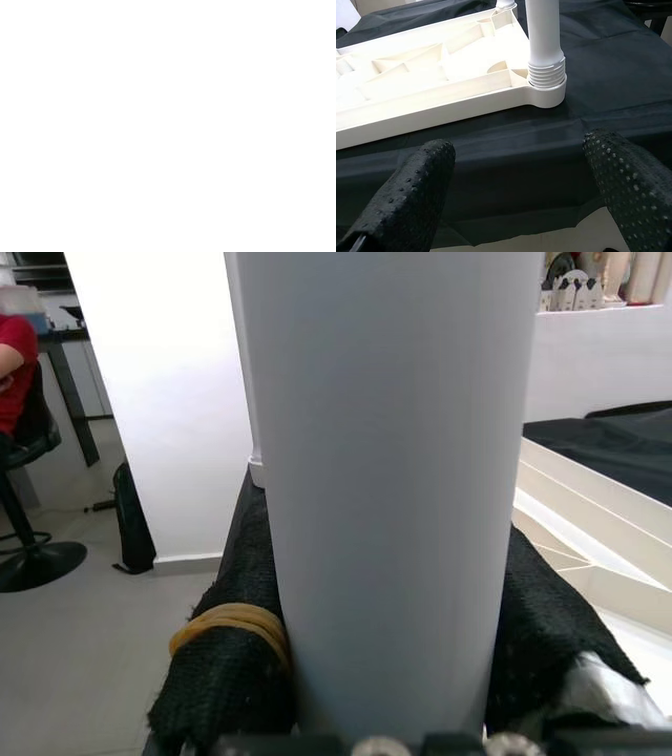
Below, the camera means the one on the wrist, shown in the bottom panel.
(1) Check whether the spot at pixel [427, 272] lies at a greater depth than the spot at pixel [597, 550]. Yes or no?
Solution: No.
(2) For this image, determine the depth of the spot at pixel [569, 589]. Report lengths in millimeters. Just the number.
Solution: 62
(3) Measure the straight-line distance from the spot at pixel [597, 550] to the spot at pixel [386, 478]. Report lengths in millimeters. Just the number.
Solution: 388
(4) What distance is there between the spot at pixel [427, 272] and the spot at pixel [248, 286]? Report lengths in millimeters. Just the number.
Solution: 25
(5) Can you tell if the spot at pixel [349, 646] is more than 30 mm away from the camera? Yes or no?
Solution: Yes.
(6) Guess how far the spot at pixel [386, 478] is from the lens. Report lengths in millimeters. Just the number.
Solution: 55
